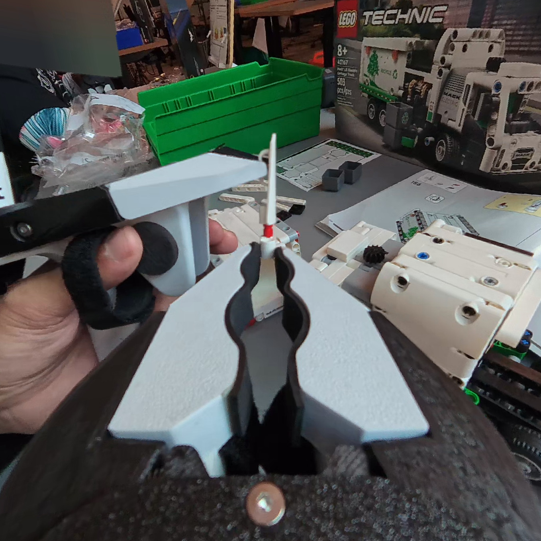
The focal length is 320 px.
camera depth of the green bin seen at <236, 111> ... 49.9cm
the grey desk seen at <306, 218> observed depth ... 39.1cm
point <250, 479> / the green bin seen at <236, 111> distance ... 52.8cm
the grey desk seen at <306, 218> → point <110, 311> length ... 28.7cm
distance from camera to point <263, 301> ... 27.4cm
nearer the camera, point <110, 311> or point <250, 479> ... point <250, 479>
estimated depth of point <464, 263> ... 16.0cm
